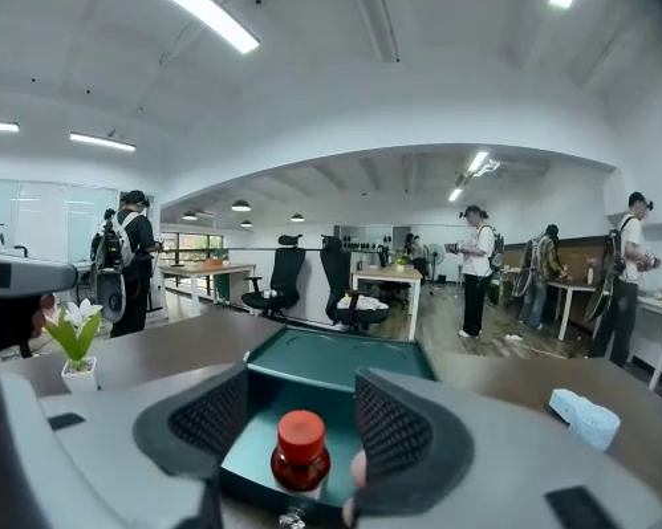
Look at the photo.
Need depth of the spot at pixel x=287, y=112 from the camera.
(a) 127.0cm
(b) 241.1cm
(b)
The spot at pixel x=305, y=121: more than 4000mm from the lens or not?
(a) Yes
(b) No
(b)
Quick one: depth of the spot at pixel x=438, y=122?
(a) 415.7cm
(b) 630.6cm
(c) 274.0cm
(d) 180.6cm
(d)
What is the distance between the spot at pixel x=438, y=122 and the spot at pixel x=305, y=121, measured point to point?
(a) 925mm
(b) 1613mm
(b)
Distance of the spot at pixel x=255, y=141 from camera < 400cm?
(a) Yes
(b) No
(a)
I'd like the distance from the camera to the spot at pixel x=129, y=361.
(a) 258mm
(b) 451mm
(a)
